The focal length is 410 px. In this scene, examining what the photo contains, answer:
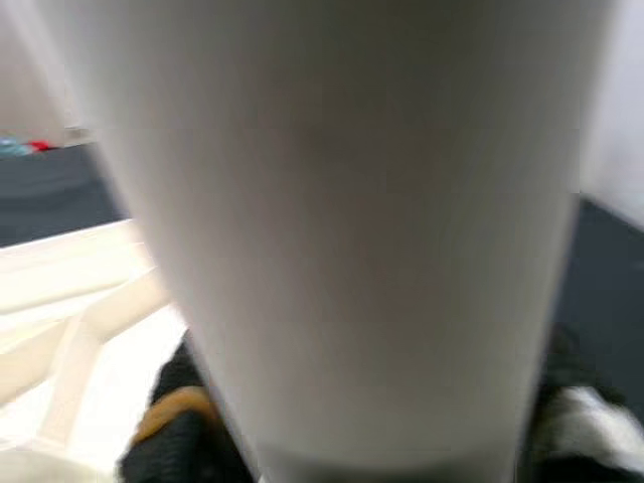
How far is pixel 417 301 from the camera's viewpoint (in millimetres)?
49

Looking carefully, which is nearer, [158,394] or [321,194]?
[321,194]

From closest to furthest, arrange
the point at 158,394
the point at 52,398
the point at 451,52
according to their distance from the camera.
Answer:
the point at 451,52 < the point at 158,394 < the point at 52,398

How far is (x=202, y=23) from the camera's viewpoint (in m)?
0.036

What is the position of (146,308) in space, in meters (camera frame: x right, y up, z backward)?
(-0.120, -0.050, -0.275)

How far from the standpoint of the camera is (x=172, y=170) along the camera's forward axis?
0.143 ft

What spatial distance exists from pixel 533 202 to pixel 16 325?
323 mm

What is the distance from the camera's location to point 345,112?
0.039 meters

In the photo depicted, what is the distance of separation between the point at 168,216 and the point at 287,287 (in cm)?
1.6

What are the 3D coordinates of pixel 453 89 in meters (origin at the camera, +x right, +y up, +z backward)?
(0.012, 0.014, -0.038)

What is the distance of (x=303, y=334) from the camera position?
0.170ft

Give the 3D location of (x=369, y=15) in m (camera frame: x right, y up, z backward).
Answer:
(0.004, 0.019, -0.035)

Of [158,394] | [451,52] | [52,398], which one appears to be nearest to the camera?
[451,52]

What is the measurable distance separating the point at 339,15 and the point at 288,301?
0.031 meters

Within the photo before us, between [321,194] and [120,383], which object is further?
[120,383]

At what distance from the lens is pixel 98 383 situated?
23.0cm

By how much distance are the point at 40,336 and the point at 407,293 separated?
272 millimetres

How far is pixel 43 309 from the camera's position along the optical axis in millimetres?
279

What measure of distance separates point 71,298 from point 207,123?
302mm

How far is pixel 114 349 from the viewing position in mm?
252

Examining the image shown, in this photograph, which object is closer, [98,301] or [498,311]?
[498,311]

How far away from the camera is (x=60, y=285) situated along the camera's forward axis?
28.8 cm
